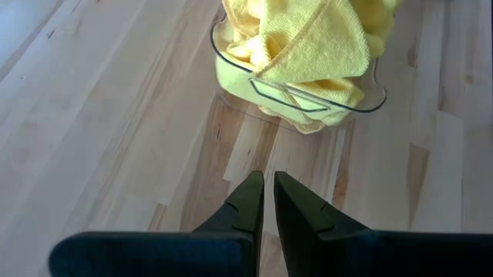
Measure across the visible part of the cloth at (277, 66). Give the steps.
True size ≈ 12.3 cm
Edge pixels: (216, 66), (367, 66)
Size in pixels = 367 - 216 = 151 px
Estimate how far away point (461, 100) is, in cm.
38.0
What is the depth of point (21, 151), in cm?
25.8
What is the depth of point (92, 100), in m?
0.286
